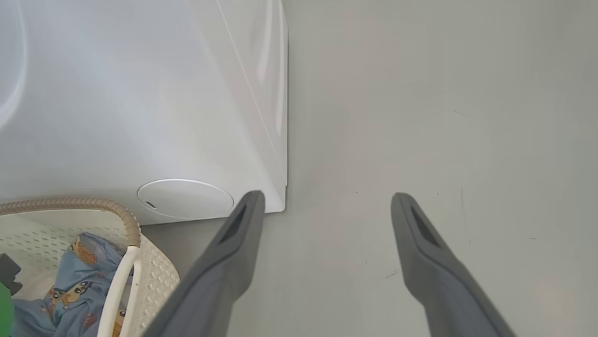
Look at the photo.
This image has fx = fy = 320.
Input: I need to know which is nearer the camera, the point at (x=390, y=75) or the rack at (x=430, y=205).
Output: not in frame
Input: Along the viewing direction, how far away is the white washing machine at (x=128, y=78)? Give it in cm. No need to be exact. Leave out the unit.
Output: 22
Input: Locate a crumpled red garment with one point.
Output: can't see any crumpled red garment
